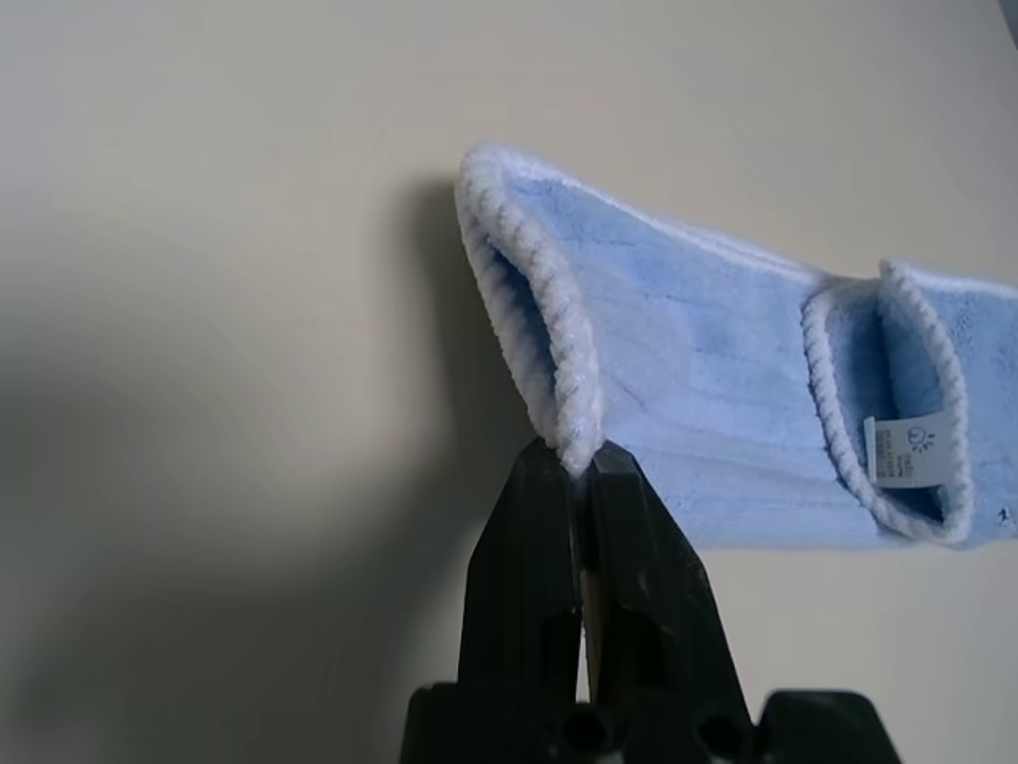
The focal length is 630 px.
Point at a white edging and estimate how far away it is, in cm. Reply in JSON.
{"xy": [576, 384], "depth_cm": 11.1}
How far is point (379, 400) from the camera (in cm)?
12.9
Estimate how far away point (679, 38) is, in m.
0.237
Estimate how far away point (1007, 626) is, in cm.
26.7
